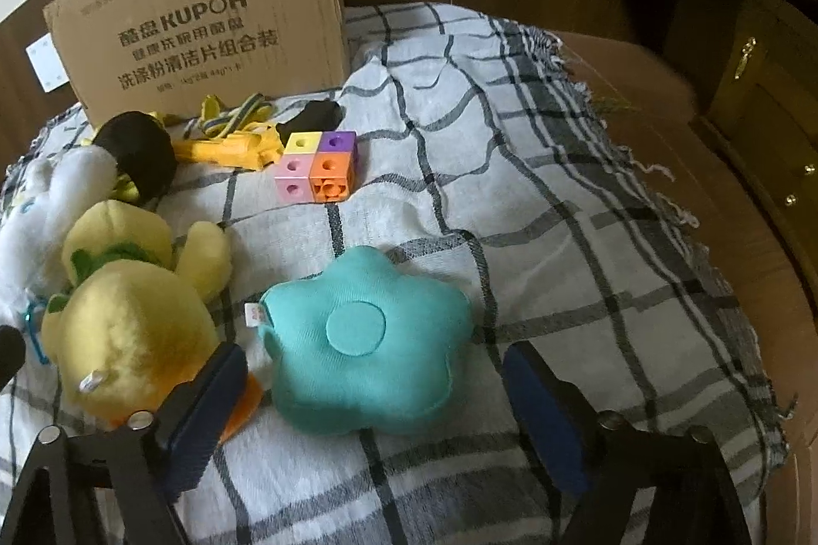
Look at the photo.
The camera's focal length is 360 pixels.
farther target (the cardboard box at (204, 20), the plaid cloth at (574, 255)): cardboard box
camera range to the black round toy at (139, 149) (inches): 7.1
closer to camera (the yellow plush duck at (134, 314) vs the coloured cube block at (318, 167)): yellow plush duck
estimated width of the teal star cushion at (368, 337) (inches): 2.9
